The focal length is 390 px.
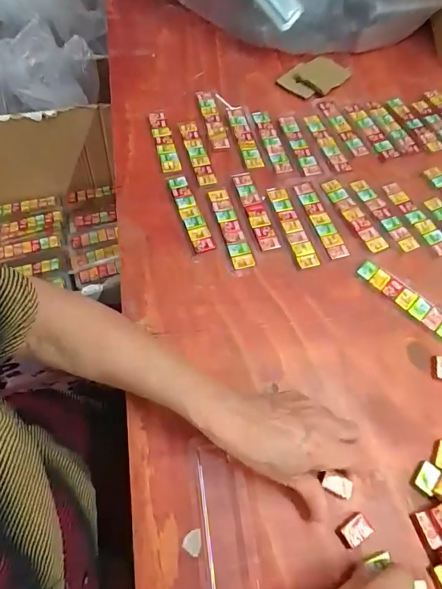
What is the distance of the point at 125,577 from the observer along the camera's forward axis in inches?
16.55

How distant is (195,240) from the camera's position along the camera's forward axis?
469 mm

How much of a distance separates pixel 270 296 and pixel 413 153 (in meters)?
0.33

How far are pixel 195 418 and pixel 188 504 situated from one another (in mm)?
84

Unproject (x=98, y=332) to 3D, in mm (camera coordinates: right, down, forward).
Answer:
(-105, 32, 334)

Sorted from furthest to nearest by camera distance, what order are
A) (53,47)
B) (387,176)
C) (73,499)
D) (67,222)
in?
(53,47) > (67,222) > (387,176) > (73,499)

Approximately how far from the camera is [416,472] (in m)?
0.39

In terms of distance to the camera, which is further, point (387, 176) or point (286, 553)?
point (387, 176)

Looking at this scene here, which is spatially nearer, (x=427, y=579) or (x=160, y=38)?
(x=427, y=579)

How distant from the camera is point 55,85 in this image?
795 millimetres

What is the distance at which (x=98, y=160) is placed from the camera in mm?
756

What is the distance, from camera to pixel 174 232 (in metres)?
0.48

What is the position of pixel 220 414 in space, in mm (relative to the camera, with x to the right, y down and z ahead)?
(-1, 98, 335)

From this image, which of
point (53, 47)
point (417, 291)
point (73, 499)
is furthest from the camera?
point (53, 47)

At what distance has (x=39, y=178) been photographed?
2.539 feet

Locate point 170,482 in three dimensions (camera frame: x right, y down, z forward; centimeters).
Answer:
(-4.6, 16.5, 36.5)

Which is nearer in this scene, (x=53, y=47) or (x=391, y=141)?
(x=391, y=141)

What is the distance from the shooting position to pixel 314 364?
43.1cm

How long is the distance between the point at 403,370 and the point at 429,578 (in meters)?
0.17

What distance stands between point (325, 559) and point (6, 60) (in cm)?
108.4

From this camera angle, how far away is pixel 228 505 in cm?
36.3

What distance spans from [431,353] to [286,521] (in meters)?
0.23

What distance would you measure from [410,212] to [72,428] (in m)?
0.51
